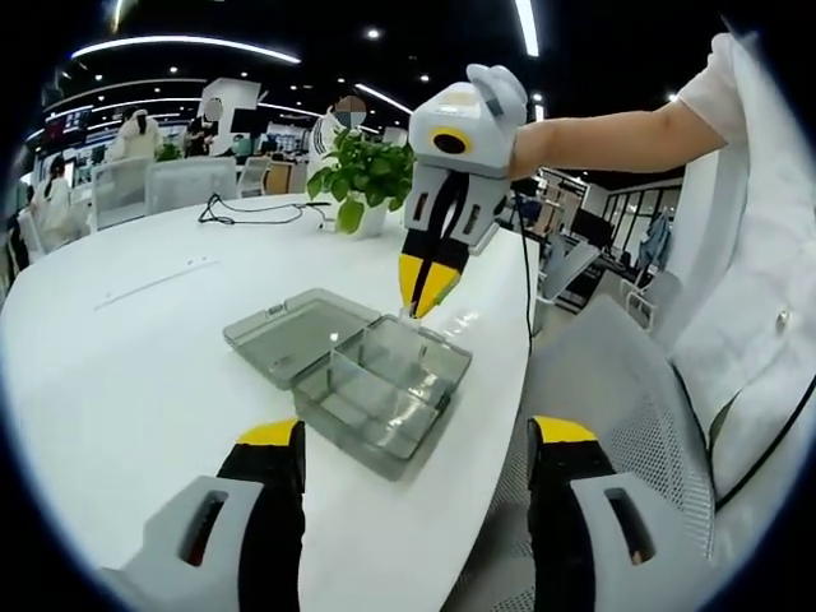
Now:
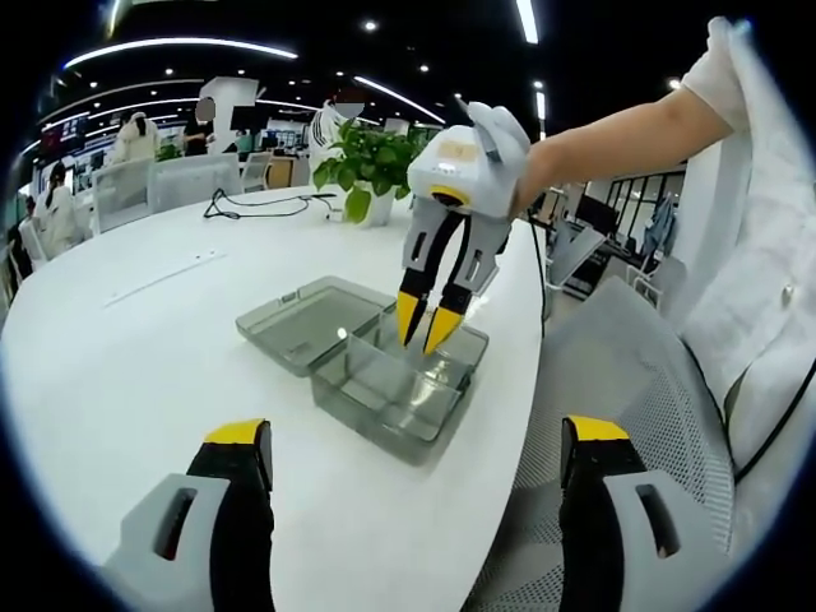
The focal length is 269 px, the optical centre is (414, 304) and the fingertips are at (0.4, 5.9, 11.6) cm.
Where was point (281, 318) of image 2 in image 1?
[267, 329]
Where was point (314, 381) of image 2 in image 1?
[295, 395]
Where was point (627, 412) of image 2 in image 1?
[610, 432]
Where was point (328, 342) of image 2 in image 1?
[312, 356]
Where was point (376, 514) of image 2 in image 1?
[353, 526]
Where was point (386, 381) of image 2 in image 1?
[367, 397]
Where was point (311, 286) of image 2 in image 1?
[299, 298]
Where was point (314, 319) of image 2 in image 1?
[299, 332]
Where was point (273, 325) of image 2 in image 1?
[259, 337]
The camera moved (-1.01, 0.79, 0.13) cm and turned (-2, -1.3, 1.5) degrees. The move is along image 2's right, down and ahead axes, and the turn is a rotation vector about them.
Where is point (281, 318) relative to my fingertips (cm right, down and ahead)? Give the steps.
In image 1: (267, 329)
Lens distortion: too large to triangulate
Estimated depth ≈ 27.2 cm
Right of the camera ≈ -14.7 cm
Down from the camera ≈ 1.5 cm
Offset = (right, down, depth) - fingertips = (-14.7, 1.5, 27.2) - (0.4, 5.9, 11.6) = (-15.1, -4.4, 15.6) cm
Between the fingers? no
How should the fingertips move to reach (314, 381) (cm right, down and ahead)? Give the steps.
In image 1: (295, 395)
Lens distortion: too large to triangulate
Estimated depth ≈ 19.5 cm
Right of the camera ≈ -7.9 cm
Down from the camera ≈ 6.1 cm
Offset = (right, down, depth) - fingertips = (-7.9, 6.1, 19.5) - (0.4, 5.9, 11.6) = (-8.3, 0.2, 7.9) cm
Between the fingers? no
